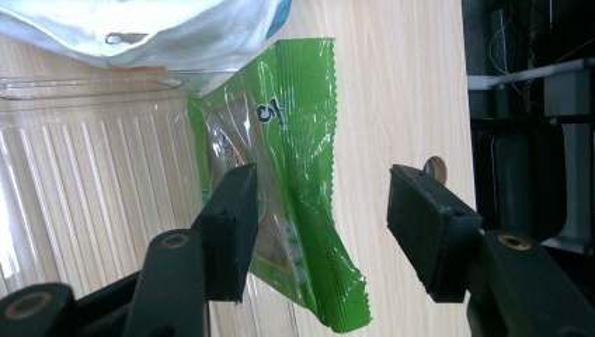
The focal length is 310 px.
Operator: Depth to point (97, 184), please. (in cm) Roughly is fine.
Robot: 20 cm.
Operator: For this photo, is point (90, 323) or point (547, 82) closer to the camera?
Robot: Point (90, 323).
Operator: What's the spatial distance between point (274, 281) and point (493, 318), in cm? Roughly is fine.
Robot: 11 cm.
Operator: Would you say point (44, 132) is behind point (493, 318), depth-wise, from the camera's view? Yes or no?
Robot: Yes.
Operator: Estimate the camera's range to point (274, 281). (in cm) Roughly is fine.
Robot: 15 cm.
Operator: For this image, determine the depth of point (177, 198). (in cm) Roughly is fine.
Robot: 23 cm.
